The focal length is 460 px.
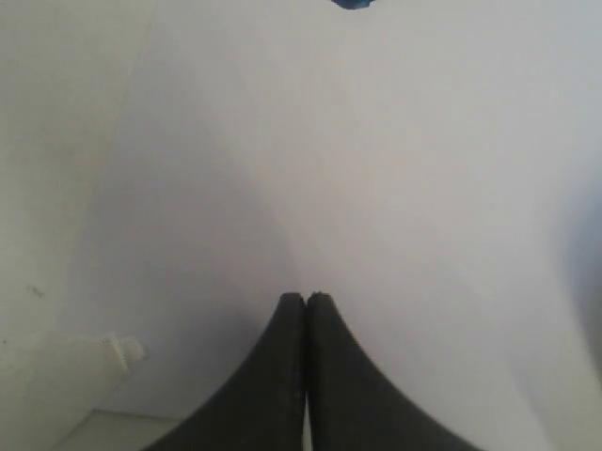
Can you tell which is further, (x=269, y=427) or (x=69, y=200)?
(x=69, y=200)

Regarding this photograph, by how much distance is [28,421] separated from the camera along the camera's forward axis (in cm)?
9.3

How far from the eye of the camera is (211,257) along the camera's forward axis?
0.12 meters

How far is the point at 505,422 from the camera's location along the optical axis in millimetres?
146

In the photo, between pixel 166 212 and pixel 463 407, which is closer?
pixel 166 212

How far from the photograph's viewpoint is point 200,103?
123 millimetres

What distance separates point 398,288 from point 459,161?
0.173ft

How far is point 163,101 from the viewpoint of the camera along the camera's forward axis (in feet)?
0.39

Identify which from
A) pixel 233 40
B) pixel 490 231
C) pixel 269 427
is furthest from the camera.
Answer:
pixel 490 231

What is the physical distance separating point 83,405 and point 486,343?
0.384ft

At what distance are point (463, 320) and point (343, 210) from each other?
0.05m

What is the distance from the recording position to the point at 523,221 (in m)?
0.17

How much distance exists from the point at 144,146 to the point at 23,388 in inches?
2.27

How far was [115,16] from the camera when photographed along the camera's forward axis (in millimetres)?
118

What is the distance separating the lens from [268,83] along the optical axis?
0.437 ft

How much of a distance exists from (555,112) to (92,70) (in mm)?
174

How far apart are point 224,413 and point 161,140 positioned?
71mm

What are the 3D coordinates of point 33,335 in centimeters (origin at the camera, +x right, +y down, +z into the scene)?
(-5.5, 2.7, 9.6)

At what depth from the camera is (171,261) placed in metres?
0.11

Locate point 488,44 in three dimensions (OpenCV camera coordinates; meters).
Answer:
(0.073, -0.062, 0.181)

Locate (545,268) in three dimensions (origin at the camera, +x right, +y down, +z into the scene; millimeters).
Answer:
(88, 23, 168)

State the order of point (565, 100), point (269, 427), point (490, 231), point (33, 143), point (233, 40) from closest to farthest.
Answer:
1. point (269, 427)
2. point (33, 143)
3. point (233, 40)
4. point (490, 231)
5. point (565, 100)
